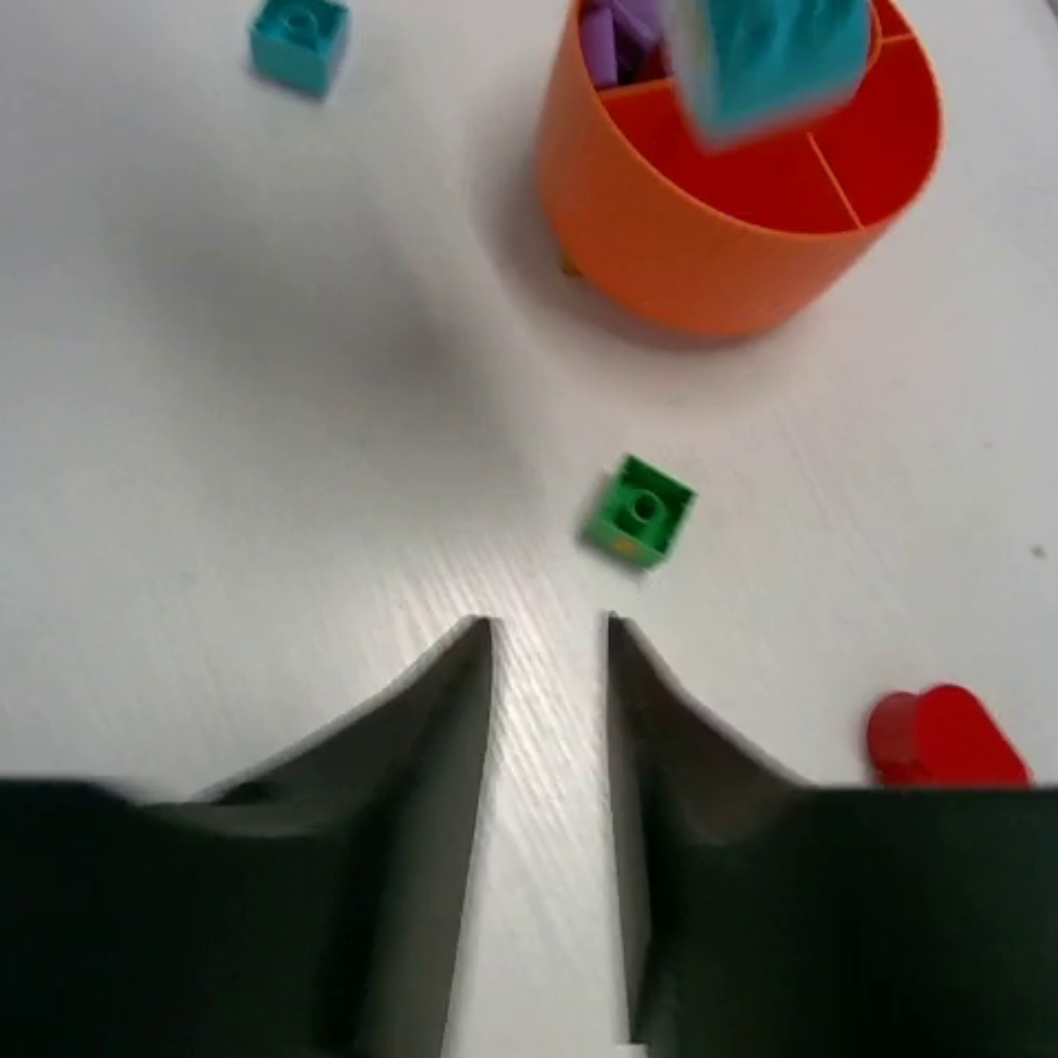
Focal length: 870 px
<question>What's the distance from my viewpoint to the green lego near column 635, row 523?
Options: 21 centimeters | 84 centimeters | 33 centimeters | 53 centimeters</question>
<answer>33 centimeters</answer>
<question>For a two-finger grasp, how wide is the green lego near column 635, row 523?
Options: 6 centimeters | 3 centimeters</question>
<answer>3 centimeters</answer>
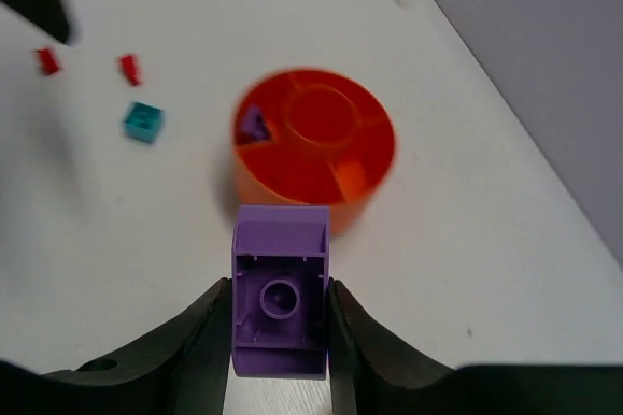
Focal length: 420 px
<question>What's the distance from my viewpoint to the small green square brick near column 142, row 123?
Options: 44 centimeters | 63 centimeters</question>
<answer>44 centimeters</answer>
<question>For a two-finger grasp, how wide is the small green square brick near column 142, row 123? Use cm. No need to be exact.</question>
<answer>4 centimeters</answer>
